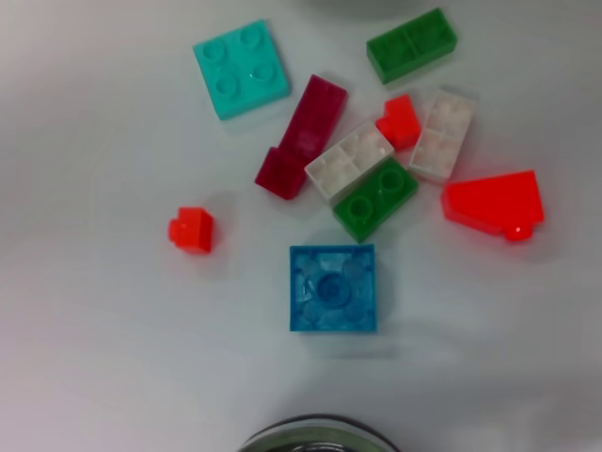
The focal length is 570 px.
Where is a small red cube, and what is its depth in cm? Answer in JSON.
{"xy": [190, 229], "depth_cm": 21.4}
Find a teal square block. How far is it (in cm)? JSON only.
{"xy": [242, 69], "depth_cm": 23.1}
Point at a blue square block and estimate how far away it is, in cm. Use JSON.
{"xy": [334, 287], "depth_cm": 20.9}
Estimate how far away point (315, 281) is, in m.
0.210
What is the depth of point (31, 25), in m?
0.257
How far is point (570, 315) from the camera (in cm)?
20.9
